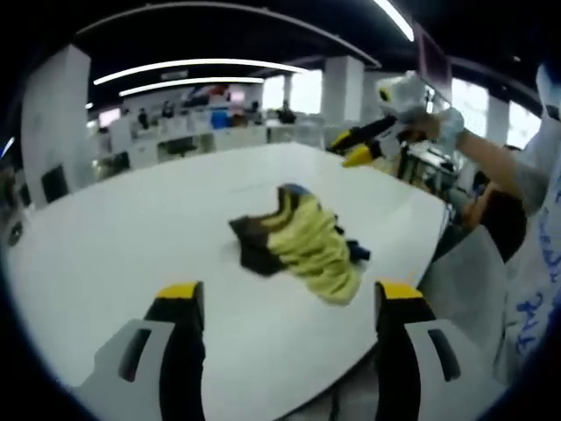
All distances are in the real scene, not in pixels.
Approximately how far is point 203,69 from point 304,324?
6.610 meters

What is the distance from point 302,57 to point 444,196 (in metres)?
4.866

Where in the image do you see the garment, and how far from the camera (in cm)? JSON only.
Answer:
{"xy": [302, 236], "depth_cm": 34.9}

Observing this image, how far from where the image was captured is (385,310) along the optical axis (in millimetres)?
76

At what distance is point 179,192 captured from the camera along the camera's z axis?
0.580 meters

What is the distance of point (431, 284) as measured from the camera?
0.920 feet

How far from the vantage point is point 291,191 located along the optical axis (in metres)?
0.415

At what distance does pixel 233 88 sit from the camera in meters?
5.041

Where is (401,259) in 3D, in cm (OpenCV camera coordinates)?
(26.0, 12.1, 36.0)

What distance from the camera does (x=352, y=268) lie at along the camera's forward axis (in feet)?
1.062

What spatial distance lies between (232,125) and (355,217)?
93.51 inches

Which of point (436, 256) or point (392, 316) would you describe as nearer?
point (392, 316)

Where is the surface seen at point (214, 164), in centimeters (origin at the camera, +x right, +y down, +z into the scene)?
(-36.4, -20.7, 85.8)

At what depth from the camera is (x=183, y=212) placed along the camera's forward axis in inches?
18.76

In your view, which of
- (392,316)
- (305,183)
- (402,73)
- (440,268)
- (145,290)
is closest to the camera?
(392,316)

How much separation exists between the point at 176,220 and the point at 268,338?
0.383 m

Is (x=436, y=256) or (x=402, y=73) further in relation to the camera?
(x=402, y=73)

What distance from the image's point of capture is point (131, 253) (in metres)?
0.309
